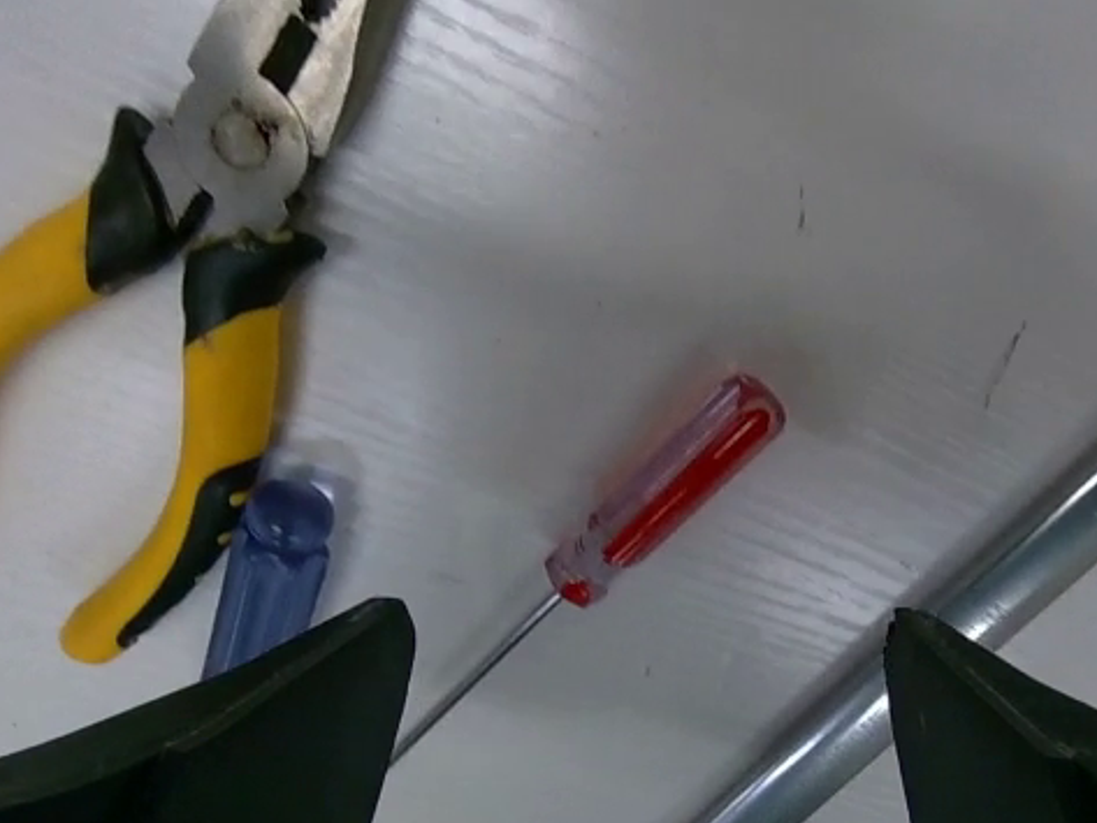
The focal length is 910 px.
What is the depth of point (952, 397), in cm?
16.6
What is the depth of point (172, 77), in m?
0.137
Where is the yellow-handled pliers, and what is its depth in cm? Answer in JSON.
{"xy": [191, 260], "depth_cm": 14.0}
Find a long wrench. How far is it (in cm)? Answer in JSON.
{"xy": [1026, 585], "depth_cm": 18.3}
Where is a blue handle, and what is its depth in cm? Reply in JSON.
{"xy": [260, 573], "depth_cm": 16.4}
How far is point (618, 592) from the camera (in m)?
0.184
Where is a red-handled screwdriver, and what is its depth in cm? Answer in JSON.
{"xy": [666, 488], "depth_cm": 16.3}
